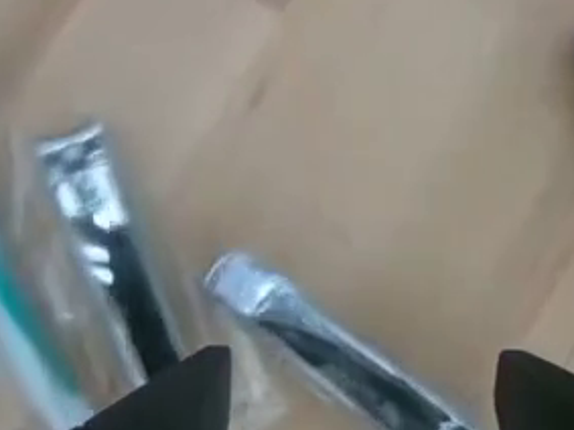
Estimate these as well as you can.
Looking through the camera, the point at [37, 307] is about 15 cm away.
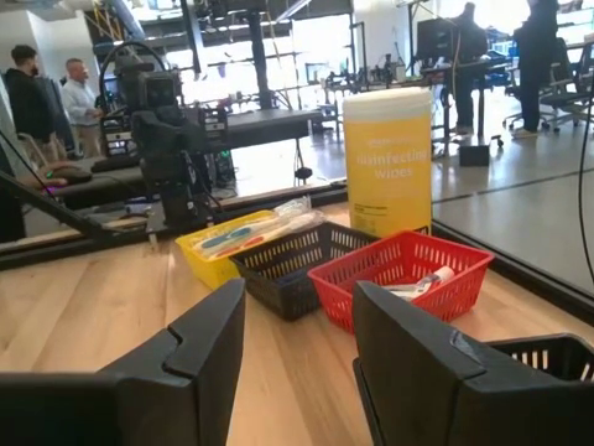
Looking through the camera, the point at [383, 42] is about 407 cm away.
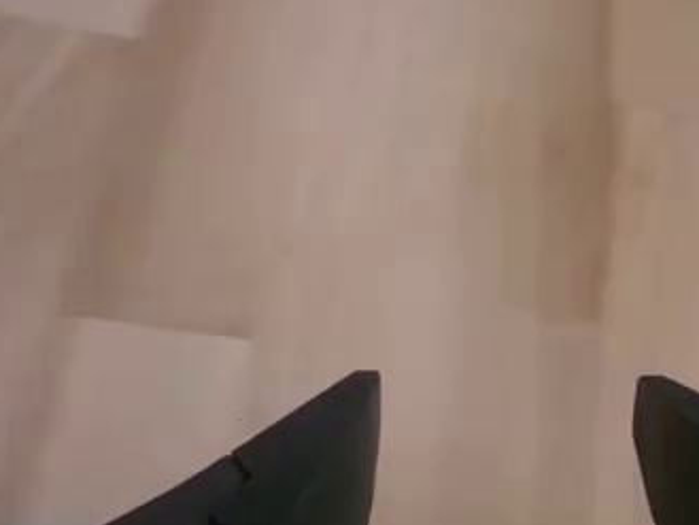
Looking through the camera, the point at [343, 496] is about 8 cm away.
